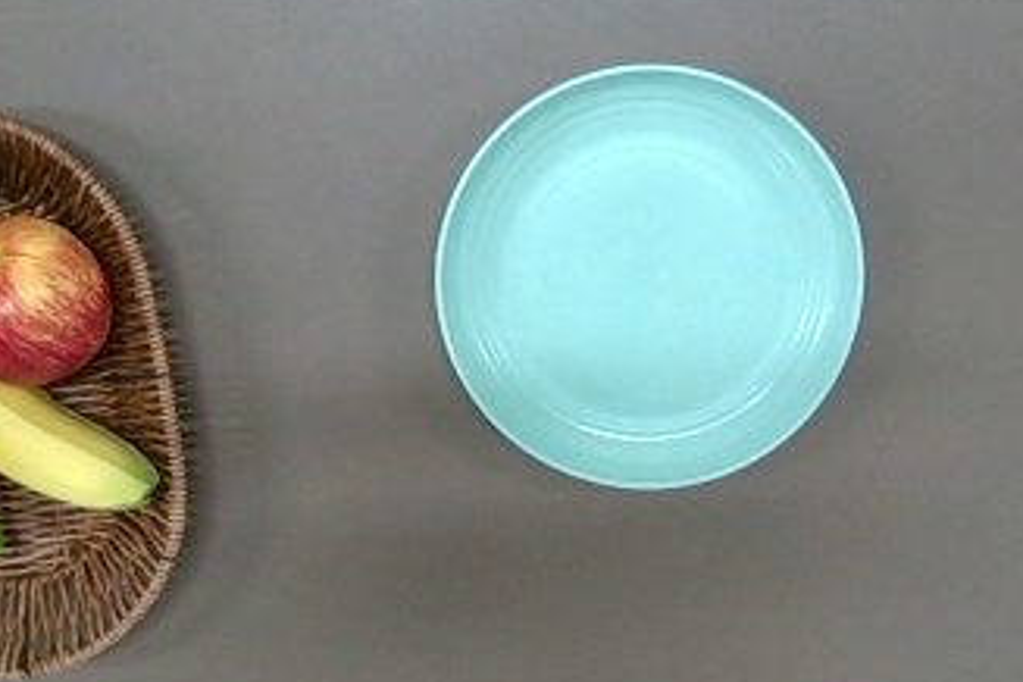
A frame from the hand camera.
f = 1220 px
- which is bigger, the plate at <652, 239> or the red-yellow apple, in real life?
- The plate
- left or right: which way does the red-yellow apple go to reach the plate at <652, 239>?
- Right
- Pretend the robot grabs the brown wicker basket at <73, 577> and brings it to the plate at <652, 239>. Does the gripper carry it left or right in the frame?
- Right
- With the brown wicker basket at <73, 577> as the fixed target, is the plate at <652, 239> moved down or up in the image?
- Down
- To drag the red-yellow apple across to the brown wicker basket at <73, 577>, does it go up or down in the image?
- Down
